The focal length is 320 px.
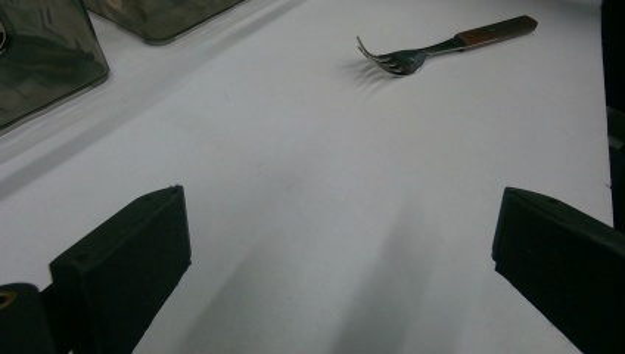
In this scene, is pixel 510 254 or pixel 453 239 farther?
pixel 453 239

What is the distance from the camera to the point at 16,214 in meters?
0.12

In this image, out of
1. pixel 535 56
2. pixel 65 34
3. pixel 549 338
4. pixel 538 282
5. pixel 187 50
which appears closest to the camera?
pixel 538 282

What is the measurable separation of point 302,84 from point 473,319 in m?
0.14

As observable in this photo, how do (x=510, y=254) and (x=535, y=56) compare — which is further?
(x=535, y=56)

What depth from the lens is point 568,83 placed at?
0.24 m

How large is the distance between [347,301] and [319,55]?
15.7 centimetres

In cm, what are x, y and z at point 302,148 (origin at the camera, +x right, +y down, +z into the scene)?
(-0.4, -1.4, 16.0)

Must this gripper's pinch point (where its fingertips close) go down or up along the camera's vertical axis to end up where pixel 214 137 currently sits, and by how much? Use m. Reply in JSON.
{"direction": "up", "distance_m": 0.025}

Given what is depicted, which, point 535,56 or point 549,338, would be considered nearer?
point 549,338

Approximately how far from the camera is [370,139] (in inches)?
6.71

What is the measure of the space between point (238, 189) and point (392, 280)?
75 mm

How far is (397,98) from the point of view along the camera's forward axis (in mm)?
195

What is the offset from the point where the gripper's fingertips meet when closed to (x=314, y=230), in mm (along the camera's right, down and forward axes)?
(-9, 16, 21)

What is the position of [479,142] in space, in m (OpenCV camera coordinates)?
(0.097, -0.019, 0.183)

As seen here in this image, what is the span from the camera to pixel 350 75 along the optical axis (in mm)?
202

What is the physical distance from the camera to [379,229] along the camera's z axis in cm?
13.8

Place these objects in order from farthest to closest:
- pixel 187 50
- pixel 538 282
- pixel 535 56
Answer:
1. pixel 535 56
2. pixel 187 50
3. pixel 538 282

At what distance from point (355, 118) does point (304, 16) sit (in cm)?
11.0

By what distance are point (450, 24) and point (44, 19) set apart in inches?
10.75

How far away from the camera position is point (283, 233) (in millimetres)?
130

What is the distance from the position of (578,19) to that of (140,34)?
398mm

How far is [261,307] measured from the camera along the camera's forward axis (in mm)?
112

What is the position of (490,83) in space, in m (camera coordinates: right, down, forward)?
(0.125, -0.065, 0.222)

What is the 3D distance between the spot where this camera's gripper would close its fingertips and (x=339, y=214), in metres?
0.03

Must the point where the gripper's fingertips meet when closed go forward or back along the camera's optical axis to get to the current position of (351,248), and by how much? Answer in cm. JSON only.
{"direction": "forward", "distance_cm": 1.8}

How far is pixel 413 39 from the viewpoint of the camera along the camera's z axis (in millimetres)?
243
